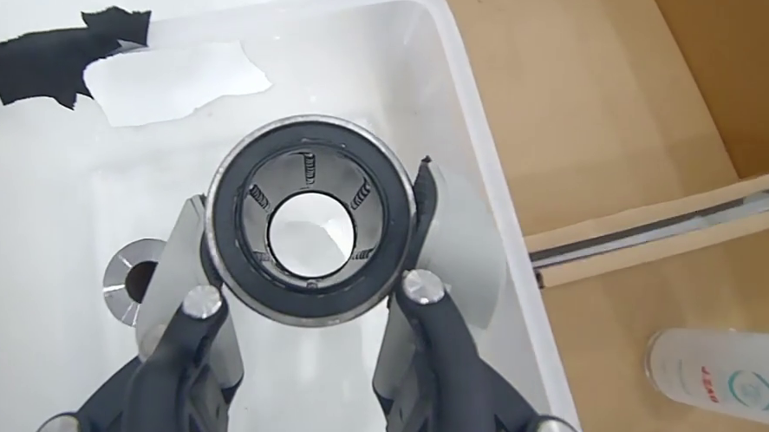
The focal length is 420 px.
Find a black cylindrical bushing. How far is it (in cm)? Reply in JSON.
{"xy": [311, 231], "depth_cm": 23.2}
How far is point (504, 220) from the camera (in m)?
0.14
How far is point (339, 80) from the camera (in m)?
0.21
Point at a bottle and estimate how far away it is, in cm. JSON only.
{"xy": [758, 386], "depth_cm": 15.4}
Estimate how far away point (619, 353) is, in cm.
21.7
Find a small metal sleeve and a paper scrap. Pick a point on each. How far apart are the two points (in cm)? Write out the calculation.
Small metal sleeve: pixel (133, 281), depth ≈ 17.9 cm
Paper scrap: pixel (175, 79), depth ≈ 17.8 cm
Offset in the image plane ≈ 8.9 cm
Depth offset = 17.9 - 17.8 = 0.1 cm
Straight-line distance = √(offset in the image plane² + depth offset²) = √(8.9² + 0.1²) = 8.9 cm
